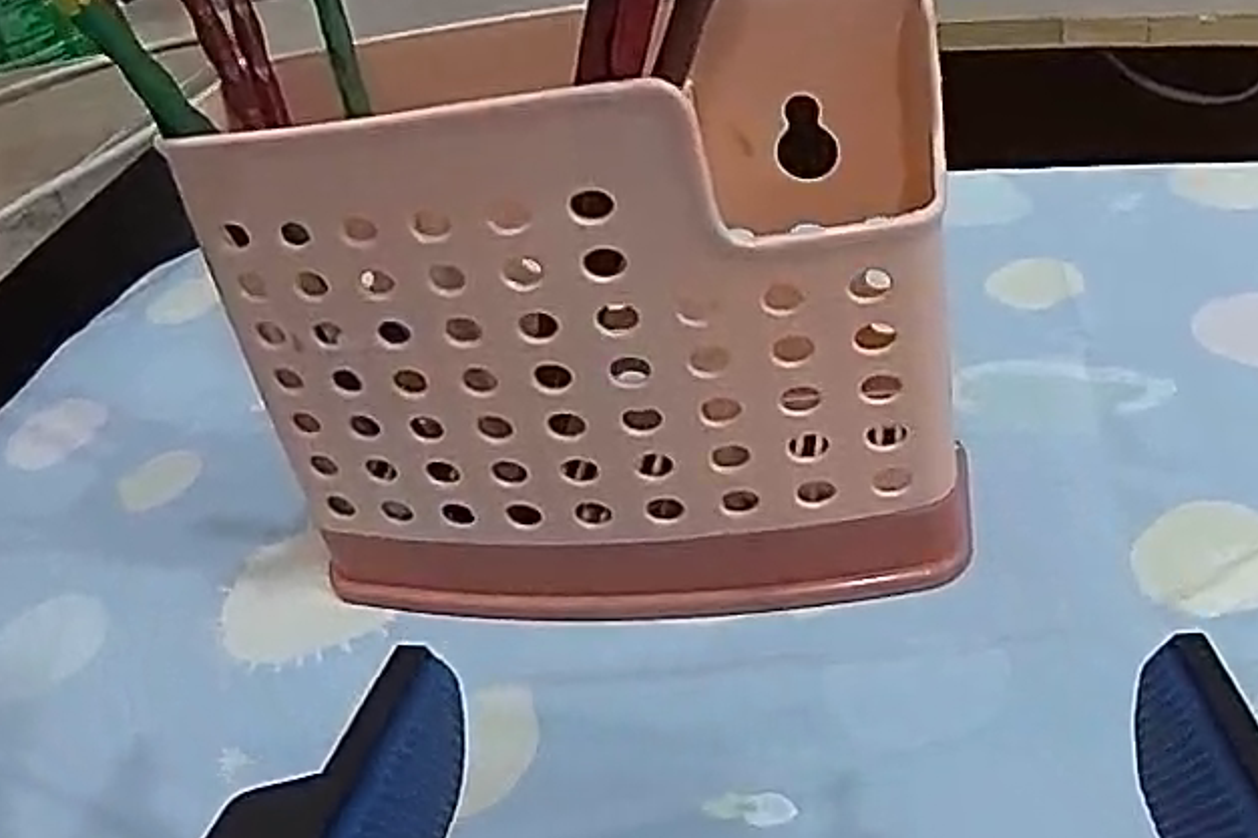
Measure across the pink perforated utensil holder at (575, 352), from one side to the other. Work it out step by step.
True size ≈ 16.1 cm
Edges: (541, 12), (606, 615)
Size in the image = √((606 - 541)² + (615 - 12)²) = 606 px
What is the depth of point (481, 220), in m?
0.269
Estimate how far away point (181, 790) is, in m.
0.286
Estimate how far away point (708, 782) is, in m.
0.277
